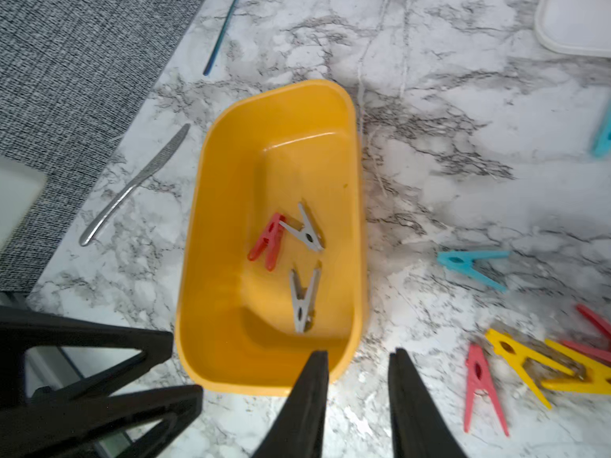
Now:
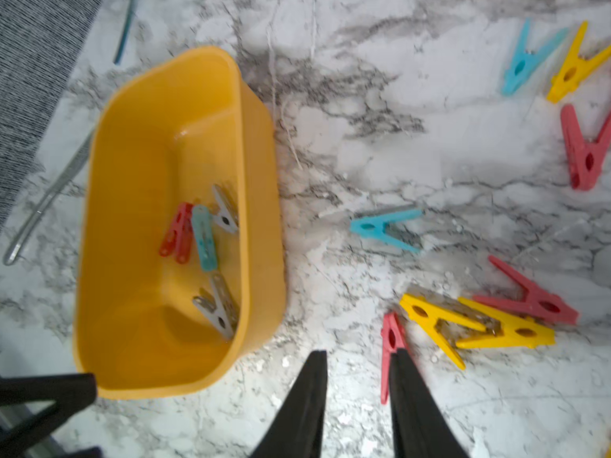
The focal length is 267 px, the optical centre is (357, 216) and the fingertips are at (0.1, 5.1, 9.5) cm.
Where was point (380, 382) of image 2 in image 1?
[461, 410]
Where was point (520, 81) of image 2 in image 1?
out of view
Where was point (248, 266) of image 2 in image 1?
[360, 278]
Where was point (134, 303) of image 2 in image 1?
[220, 300]
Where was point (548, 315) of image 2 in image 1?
out of view
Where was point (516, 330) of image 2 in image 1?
[606, 379]
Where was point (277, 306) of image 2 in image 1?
[365, 321]
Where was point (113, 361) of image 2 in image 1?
[202, 352]
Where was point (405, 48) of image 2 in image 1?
[495, 99]
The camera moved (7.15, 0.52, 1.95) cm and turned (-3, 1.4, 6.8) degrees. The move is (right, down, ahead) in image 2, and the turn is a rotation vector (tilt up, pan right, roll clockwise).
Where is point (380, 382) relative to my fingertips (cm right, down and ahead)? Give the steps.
Match in image 1: (461, 410)
Lens distortion: small
Corrected for the turn = (461, 410) rotated by (3, -1.4, -6.8) degrees = (471, 375)
Shift in x = 471 - 380 = 91 px
Pixels from centre = 471 - 357 = 114 px
Depth = (focal length * move right - pixels from centre * move ahead) / shift = (267 * 7.15 - 114 * 1.95) / 91 = (1909.05 - 222.3) / 91 = 1686.75 / 91 = 18.5 cm
Right of the camera ≈ 1.6 cm
Down from the camera ≈ 10.7 cm
Offset = (right, down, depth) - fingertips = (1.6, 10.7, 18.5) - (0.1, 5.1, 9.5) = (1.5, 5.6, 9.0) cm
Would the fingertips close on that exact spot? no
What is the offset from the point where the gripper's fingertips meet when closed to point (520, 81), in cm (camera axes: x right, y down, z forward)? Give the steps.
Match in image 1: out of view, so can't triangulate
Depth ≈ 19.3 cm
Right of the camera ≈ 11.9 cm
Down from the camera ≈ -9.2 cm
Offset = (right, down, depth) - fingertips = (11.9, -9.2, 19.3) - (0.1, 5.1, 9.5) = (11.8, -14.3, 9.8) cm
Would the fingertips close on that exact spot? no
